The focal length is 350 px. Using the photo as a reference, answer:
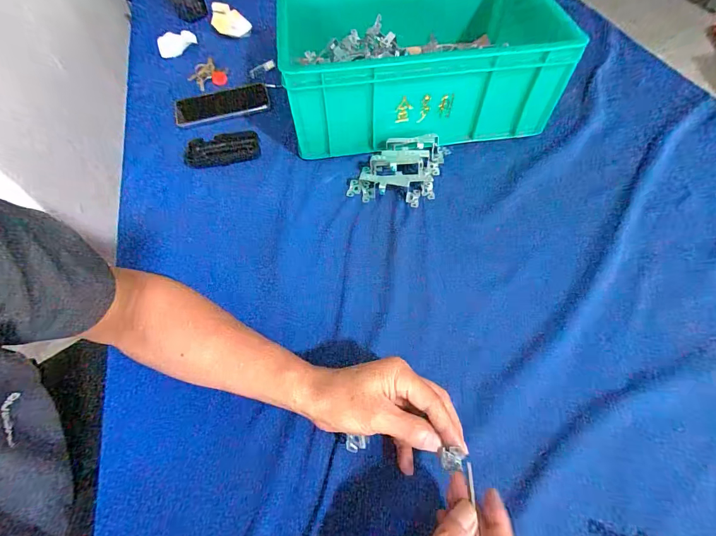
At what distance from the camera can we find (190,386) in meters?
0.375

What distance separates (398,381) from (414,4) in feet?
2.268

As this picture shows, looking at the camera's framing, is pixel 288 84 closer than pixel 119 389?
No

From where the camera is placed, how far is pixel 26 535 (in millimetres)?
252

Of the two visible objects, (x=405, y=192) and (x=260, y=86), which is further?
(x=260, y=86)

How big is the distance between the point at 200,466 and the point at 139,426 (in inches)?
2.96

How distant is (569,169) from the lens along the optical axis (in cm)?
53.7

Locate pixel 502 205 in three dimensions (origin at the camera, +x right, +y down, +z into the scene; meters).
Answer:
(0.209, -0.090, 0.513)

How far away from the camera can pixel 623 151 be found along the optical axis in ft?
1.836

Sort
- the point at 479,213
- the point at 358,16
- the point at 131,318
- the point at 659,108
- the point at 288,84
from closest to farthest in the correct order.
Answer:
the point at 131,318
the point at 288,84
the point at 479,213
the point at 659,108
the point at 358,16

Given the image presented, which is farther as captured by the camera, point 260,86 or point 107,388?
point 260,86

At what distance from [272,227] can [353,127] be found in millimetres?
199

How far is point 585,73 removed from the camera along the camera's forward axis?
673 mm

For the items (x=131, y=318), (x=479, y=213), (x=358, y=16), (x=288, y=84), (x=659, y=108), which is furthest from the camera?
(x=358, y=16)

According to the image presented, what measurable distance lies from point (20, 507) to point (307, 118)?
489 millimetres

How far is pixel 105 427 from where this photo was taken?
1.166 ft

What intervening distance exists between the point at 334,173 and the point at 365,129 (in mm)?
80

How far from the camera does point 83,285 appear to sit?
0.965 feet

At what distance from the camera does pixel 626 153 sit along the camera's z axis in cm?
55.8

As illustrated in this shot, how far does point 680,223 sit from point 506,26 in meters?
0.477

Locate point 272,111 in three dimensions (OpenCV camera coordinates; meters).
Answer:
(-0.152, -0.279, 0.630)

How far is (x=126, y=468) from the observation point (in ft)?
1.143

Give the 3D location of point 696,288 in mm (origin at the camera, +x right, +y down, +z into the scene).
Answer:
(416, 25, 436)
